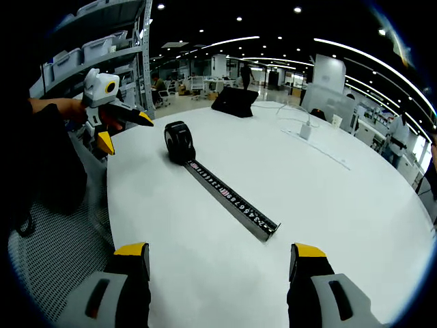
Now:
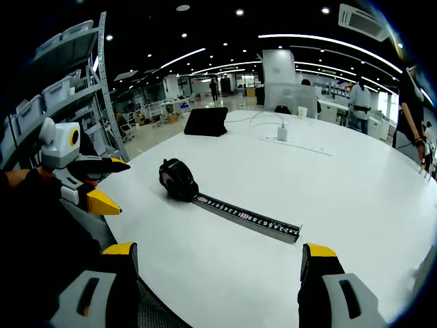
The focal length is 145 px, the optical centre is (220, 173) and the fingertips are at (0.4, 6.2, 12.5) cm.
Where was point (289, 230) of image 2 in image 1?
[265, 224]
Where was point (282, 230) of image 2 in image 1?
[256, 221]
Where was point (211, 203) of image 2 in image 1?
[200, 171]
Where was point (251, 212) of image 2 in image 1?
[233, 191]
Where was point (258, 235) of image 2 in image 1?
[231, 217]
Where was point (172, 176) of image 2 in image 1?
[172, 136]
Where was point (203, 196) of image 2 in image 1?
[196, 163]
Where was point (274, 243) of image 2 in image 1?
[244, 232]
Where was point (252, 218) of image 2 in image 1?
[231, 197]
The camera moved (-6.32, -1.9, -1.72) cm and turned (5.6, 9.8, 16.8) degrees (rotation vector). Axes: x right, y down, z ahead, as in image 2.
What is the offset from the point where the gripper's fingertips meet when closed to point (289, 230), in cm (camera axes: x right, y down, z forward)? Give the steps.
In image 1: (265, 224)
Lens distortion: too large to triangulate
Depth by eye: about 20.4 cm
Right of the camera: about 11.3 cm
Down from the camera: about 9.2 cm
From the fingertips = (right, down, depth) - fingertips = (11.3, 9.2, 20.4) - (0.4, 6.2, 12.5) = (10.9, 3.0, 7.9) cm
If I closed now, would that point be between the fingertips? no
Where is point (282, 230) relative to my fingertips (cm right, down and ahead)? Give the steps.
In image 1: (256, 221)
Lens distortion: too large to triangulate
Depth by eye: about 20.8 cm
Right of the camera: about 10.1 cm
Down from the camera: about 9.3 cm
From the fingertips = (right, down, depth) - fingertips = (10.1, 9.3, 20.8) - (0.4, 6.2, 12.5) = (9.7, 3.1, 8.3) cm
If I closed now, would that point be between the fingertips? no
